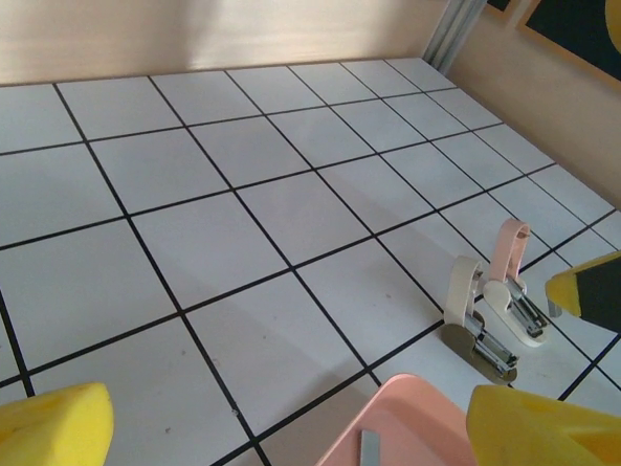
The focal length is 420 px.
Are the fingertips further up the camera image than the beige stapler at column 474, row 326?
No.

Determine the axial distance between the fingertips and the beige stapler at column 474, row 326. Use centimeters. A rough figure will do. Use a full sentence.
The axial distance from the jaws to the beige stapler at column 474, row 326 is 20 centimeters.

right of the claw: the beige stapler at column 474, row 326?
Yes.

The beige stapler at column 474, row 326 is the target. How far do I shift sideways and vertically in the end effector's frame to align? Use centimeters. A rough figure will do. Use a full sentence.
In the gripper frame, pointing the fingers straight at the beige stapler at column 474, row 326 calls for a shift of 15 centimeters to the right and 12 centimeters down.

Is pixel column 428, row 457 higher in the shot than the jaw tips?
No.

